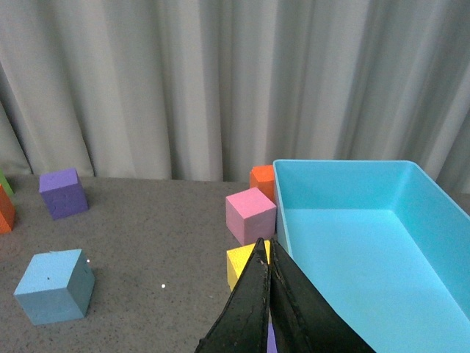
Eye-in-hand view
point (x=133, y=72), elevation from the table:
22 centimeters
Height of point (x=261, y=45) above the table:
26 centimeters
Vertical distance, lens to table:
34 centimeters
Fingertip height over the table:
27 centimeters
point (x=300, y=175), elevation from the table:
7 centimeters
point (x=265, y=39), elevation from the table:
27 centimeters
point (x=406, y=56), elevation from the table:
25 centimeters
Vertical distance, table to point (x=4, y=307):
0 centimeters
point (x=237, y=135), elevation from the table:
8 centimeters
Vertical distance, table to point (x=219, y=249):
0 centimeters
